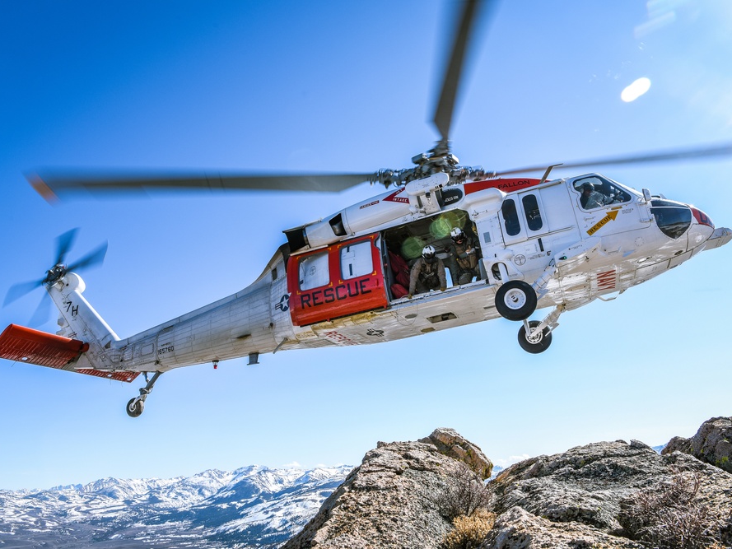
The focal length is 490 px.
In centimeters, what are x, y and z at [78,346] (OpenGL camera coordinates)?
(-1013, -252, -1757)

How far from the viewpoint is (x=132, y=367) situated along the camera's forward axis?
16.2 meters

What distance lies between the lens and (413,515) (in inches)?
221

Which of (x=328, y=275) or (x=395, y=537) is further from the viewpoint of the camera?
(x=328, y=275)

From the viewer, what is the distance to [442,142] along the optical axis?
11355 mm

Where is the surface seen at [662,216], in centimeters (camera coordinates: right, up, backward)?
(659, 128, -1086)

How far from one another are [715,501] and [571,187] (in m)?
8.52

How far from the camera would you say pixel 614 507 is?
4.82 m

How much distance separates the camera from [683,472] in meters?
5.27

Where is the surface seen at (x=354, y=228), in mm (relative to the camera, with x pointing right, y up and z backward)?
(-299, 1222, -13061)

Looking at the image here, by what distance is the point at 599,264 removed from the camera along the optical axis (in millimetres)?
11234

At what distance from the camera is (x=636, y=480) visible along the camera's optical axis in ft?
18.2

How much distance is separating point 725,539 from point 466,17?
189 inches

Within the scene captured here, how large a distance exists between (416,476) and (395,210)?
292 inches

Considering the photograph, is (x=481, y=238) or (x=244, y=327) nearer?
(x=481, y=238)

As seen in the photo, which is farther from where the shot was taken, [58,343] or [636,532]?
[58,343]

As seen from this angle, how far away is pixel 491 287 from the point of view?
1159cm

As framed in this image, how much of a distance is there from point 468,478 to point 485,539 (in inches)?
88.6

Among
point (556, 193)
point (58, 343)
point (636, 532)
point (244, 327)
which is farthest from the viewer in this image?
point (58, 343)

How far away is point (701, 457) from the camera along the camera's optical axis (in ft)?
21.8

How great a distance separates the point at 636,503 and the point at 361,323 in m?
8.66

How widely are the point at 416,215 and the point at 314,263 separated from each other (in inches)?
122

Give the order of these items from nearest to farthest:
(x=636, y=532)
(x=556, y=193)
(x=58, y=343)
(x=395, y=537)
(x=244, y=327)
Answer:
(x=636, y=532) → (x=395, y=537) → (x=556, y=193) → (x=244, y=327) → (x=58, y=343)
